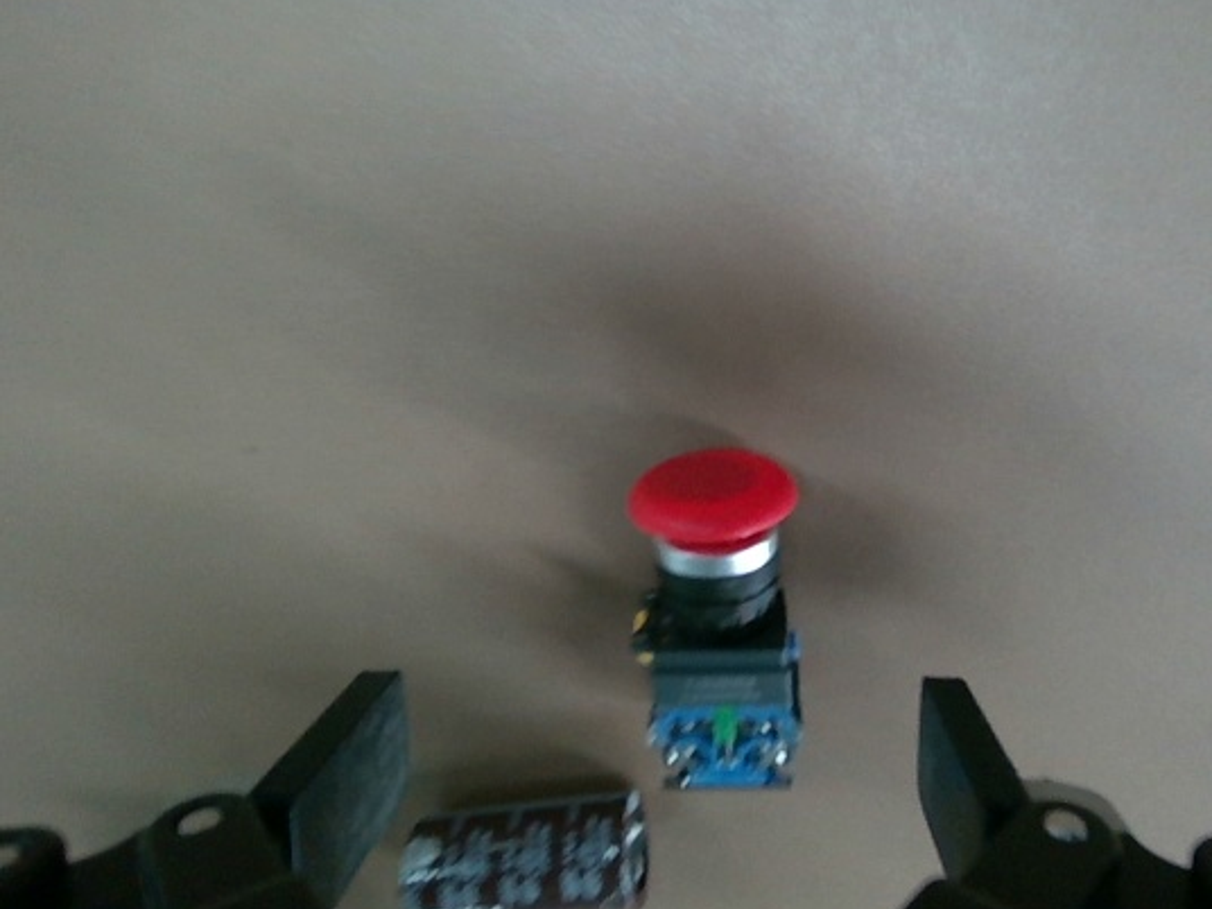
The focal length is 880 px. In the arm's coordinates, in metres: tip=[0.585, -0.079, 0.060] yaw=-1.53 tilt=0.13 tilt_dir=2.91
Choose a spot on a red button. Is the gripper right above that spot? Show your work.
Red button: pixel (713, 512)
Where the gripper would land: (686, 602)
Error right in the image ≈ 0.007 m
Error up in the image ≈ 0.022 m
Image right, in the arm's axes = (cos(yaw), sin(yaw)) = (cos(-1.53), sin(-1.53)) = (0.041, -0.999)
Image up, in the arm's axes = (-sin(yaw), cos(yaw)) = (0.999, 0.041)
Move = error right * image right + error up * image up = 0.007 * (0.041, -0.999) + 0.022 * (0.999, 0.041) = (0.022, -0.006) m
New position = tip + move = (0.585, -0.079) + (0.022, -0.006) = (0.607, -0.085) m
Length of the move = sqrt(0.022^2 + (-0.006)^2) = 0.023 m
Lined up (within 0.02 m)? 0.023 >= 0.02, so no
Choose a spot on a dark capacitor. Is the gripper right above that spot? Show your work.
Dark capacitor: pixel (523, 867)
Where the gripper would land: (686, 602)
Error right in the image ≈ -0.044 m
Error up in the image ≈ -0.081 m
Image right, in the arm's axes = (cos(yaw), sin(yaw)) = (cos(-1.53), sin(-1.53)) = (0.041, -0.999)
Image up, in the arm's axes = (-sin(yaw), cos(yaw)) = (0.999, 0.041)
Move = error right * image right + error up * image up = -0.044 * (0.041, -0.999) + (-0.081) * (0.999, 0.041) = (-0.083, 0.041) m
New position = tip + move = (0.585, -0.079) + (-0.083, 0.041) = (0.502, -0.038) m
Length of the move = sqrt((-0.083)^2 + 0.041^2) = 0.093 m
Lined up (within 0.02 m)? 0.093 >= 0.02, so no
